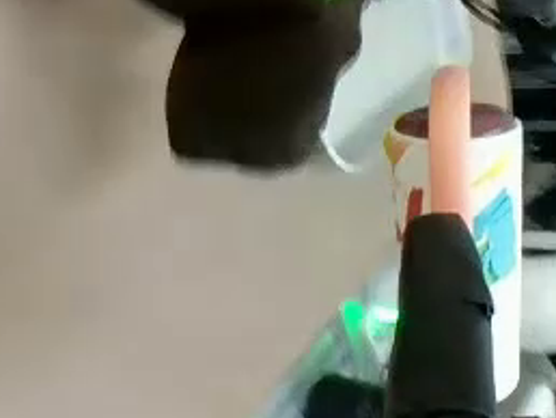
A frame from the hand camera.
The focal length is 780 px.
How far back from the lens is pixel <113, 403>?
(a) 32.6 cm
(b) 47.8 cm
b
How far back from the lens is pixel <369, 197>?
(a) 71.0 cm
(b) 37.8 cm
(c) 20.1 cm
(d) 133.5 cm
a
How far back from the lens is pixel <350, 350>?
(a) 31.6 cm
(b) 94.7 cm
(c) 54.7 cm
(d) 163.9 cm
b
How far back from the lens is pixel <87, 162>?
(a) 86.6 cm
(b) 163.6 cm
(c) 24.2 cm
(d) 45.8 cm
d
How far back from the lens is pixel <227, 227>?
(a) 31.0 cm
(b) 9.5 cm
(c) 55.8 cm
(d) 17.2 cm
c
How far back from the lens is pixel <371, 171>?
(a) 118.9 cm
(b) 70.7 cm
b
